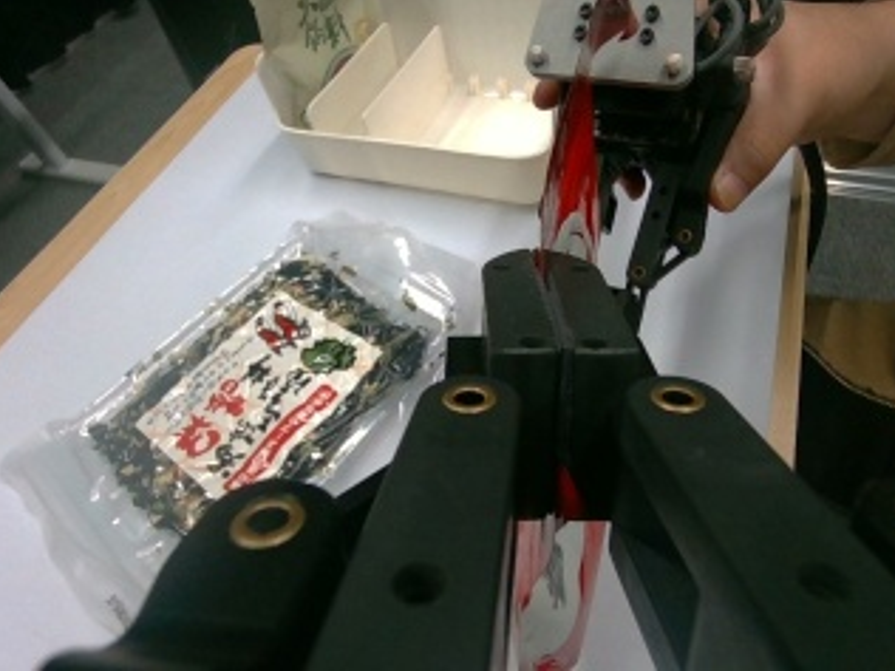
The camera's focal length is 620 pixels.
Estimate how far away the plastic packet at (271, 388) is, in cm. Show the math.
Actual size ≈ 28.0 cm
Edge pixels: (56, 559), (442, 253)
Size in the image = √((442 − 56)² + (559 − 253)²) = 493 px
Depth = focal length × actual size ÷ size in the image = 620 × 28.0 ÷ 493 = 35.2 cm
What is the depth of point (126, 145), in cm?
178.8
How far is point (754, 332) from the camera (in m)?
0.360
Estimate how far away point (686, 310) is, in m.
0.376
